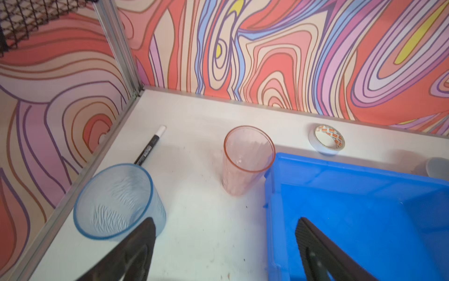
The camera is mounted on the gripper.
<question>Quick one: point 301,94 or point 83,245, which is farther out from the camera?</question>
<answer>Point 301,94.</answer>
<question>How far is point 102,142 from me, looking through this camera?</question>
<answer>42 centimetres.</answer>
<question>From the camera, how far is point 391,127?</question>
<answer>57 centimetres.</answer>
